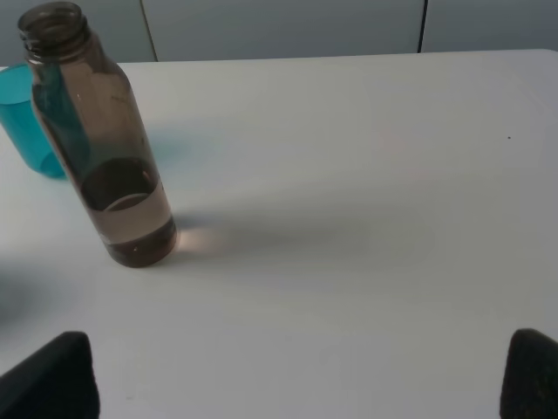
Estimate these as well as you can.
The actual distance between pixel [333, 207] and pixel [65, 240] is close to 23.7 cm.
The actual distance between pixel [387, 113] and pixel [316, 45] is close to 26.8 cm.
The actual distance between pixel [502, 175] and pixel [101, 18] is close to 58.7 cm.
Checking pixel [101, 18] against pixel [65, 240], the farther from the camera turns out to be pixel [101, 18].
Relative to the camera, pixel [489, 64] is deeper than pixel [502, 175] by 11.2 cm.
